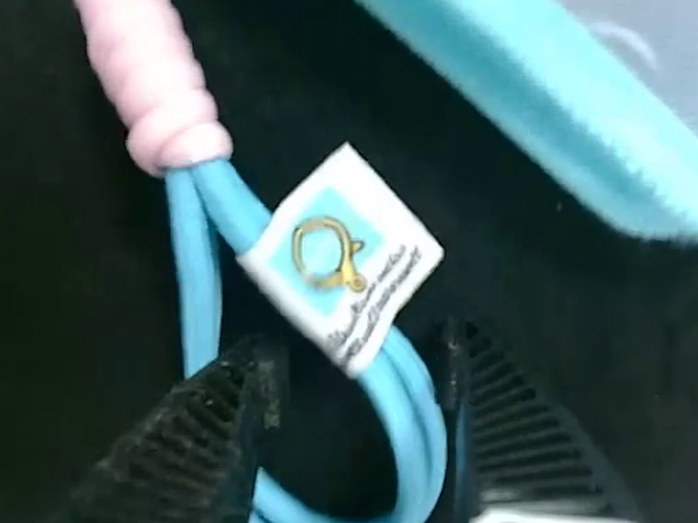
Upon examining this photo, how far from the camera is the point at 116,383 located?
0.128m

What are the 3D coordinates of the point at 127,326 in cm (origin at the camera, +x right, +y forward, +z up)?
(-4.5, 12.6, -1.3)

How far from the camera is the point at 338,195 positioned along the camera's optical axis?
116 mm

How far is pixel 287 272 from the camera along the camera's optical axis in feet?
0.377

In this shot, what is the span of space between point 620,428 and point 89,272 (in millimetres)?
120

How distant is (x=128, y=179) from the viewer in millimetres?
123

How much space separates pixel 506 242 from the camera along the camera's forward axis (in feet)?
0.440

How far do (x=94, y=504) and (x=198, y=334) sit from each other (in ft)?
0.143

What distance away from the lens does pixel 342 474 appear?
0.465ft

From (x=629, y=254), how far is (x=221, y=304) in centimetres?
8.9

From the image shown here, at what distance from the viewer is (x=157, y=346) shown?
0.420ft

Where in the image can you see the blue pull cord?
(198, 236)

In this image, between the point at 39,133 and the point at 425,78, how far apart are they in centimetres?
7.6

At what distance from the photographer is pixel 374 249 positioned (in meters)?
0.119

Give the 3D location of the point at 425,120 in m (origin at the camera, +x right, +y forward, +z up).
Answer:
(0.016, 0.129, 0.029)
